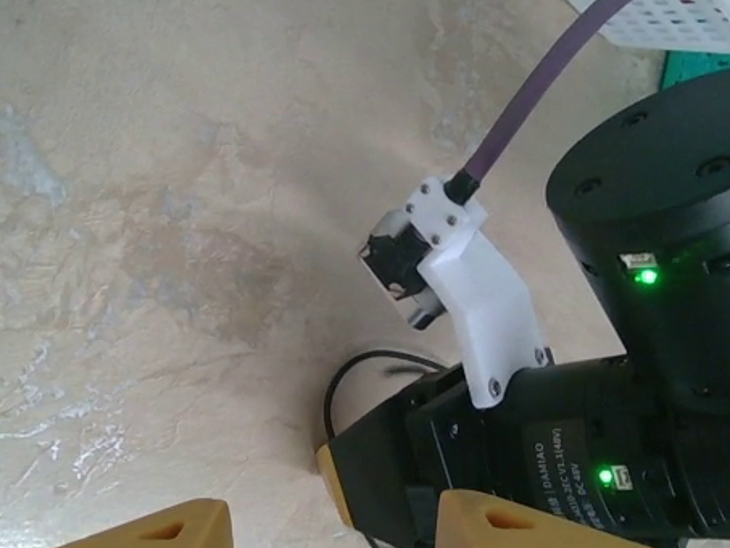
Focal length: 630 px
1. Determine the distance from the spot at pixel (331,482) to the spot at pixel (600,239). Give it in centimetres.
~16.7 centimetres.
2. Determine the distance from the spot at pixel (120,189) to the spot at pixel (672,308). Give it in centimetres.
~17.8 centimetres.
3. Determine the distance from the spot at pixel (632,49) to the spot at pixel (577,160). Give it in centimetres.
~34.8 centimetres.
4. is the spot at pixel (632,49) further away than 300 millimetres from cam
Yes.
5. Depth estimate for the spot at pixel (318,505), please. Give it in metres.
~0.287 metres.
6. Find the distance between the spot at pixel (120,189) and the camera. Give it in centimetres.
~22.0 centimetres.
